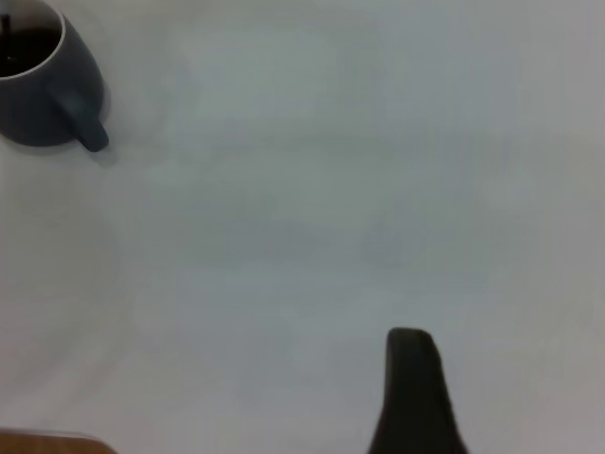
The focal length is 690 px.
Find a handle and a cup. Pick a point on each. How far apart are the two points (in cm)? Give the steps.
Handle: pixel (87, 129), depth ≈ 52.2 cm
Cup: pixel (47, 104), depth ≈ 51.8 cm
Offset in the image plane ≈ 3.4 cm
Depth offset = 52.2 − 51.8 = 0.4 cm
Straight-line distance = √(offset in the image plane² + depth offset²) = √(3.4² + 0.4²) = 3.4 cm
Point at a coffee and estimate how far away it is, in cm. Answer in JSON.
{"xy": [9, 53], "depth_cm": 53.7}
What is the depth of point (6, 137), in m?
0.56
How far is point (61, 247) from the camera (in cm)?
50.7
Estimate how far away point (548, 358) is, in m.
0.47
